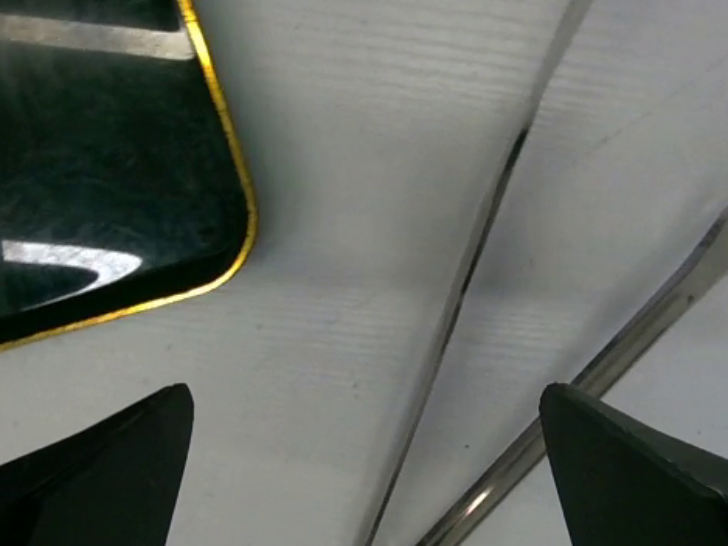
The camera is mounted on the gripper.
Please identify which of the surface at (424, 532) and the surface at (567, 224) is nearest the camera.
The surface at (567, 224).
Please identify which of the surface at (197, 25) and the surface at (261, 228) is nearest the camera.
The surface at (197, 25).
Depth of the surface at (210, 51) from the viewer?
21.8 centimetres.
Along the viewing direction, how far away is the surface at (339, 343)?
23.8 centimetres.
